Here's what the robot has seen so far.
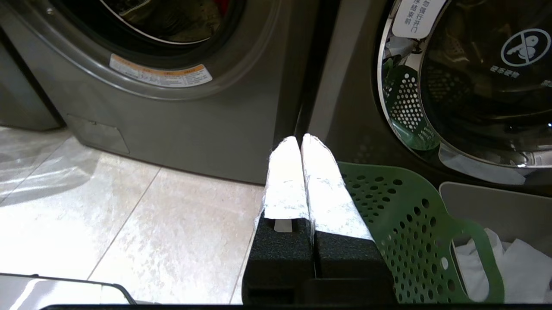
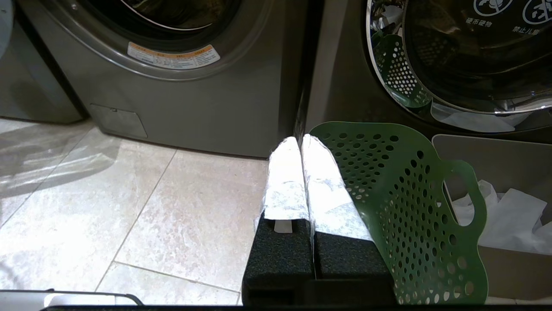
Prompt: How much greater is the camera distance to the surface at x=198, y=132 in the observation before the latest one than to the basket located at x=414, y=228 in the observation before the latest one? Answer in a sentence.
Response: Along the optical axis, the surface at x=198, y=132 in the observation before the latest one is offset behind the basket located at x=414, y=228 in the observation before the latest one by 0.139m.

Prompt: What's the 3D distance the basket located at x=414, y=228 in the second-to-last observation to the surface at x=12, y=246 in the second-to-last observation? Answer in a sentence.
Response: The basket located at x=414, y=228 in the second-to-last observation and the surface at x=12, y=246 in the second-to-last observation sit about 0.956m from each other.

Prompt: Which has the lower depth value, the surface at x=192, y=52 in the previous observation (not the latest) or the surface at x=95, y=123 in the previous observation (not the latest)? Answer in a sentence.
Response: Comparing the surface at x=192, y=52 in the previous observation (not the latest) and the surface at x=95, y=123 in the previous observation (not the latest), the smaller distance from the camera belongs to the surface at x=192, y=52 in the previous observation (not the latest).

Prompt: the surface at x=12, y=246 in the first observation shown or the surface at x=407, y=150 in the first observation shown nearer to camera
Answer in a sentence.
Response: Of the surface at x=12, y=246 in the first observation shown and the surface at x=407, y=150 in the first observation shown, the lower depth value goes to the surface at x=407, y=150 in the first observation shown.

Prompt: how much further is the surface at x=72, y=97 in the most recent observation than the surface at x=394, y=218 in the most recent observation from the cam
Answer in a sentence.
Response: Taking the surface at x=394, y=218 in the most recent observation as the reference, the surface at x=72, y=97 in the most recent observation is farther away by 0.224m.

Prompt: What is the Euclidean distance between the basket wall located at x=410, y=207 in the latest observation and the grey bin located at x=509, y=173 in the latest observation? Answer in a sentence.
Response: The Euclidean distance from the basket wall located at x=410, y=207 in the latest observation to the grey bin located at x=509, y=173 in the latest observation measures 0.280m.

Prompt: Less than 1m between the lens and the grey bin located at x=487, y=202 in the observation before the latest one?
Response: Yes

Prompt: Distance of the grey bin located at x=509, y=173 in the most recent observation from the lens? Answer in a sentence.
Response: Looking through the camera, the grey bin located at x=509, y=173 in the most recent observation is about 0.679m away.

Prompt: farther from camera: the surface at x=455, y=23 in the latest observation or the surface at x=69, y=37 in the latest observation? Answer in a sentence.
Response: For the surface at x=455, y=23 in the latest observation versus the surface at x=69, y=37 in the latest observation, the deeper object is the surface at x=69, y=37 in the latest observation.

